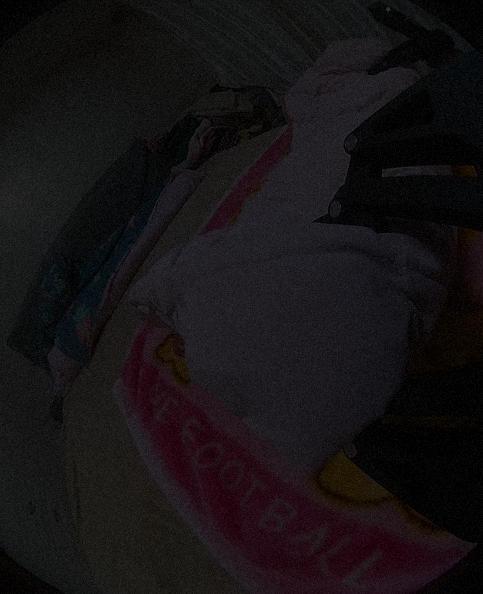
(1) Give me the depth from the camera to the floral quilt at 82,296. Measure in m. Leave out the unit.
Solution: 1.008
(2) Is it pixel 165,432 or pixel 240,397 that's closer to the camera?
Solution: pixel 240,397
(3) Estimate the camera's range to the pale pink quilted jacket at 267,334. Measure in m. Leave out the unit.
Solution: 0.066
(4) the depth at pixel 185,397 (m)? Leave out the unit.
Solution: 0.316
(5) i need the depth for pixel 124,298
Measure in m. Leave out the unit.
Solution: 0.959
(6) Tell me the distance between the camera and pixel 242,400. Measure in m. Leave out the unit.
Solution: 0.069
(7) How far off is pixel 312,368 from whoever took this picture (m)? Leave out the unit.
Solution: 0.059
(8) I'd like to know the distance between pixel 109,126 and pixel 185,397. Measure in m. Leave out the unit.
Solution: 2.485
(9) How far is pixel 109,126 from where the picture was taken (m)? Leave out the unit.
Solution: 1.521
